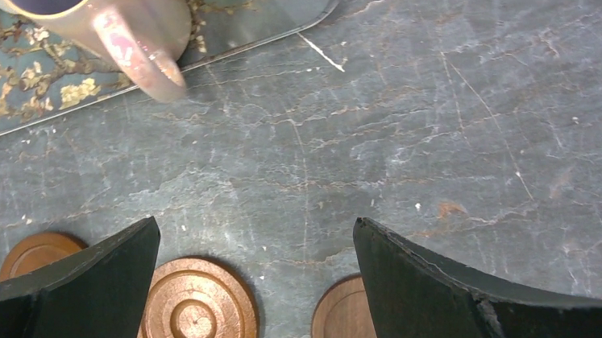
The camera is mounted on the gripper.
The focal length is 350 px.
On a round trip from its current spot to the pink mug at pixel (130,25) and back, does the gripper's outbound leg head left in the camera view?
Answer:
yes
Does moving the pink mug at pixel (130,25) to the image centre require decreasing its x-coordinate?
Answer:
no
